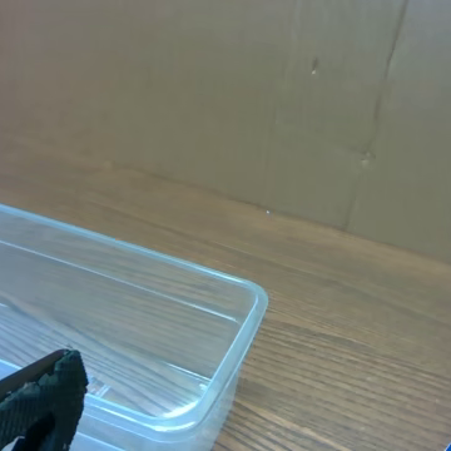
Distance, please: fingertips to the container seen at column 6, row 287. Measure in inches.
approx. 14.3 in
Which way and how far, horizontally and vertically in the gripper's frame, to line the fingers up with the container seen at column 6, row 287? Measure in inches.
9.5 in to the left, 5.3 in down
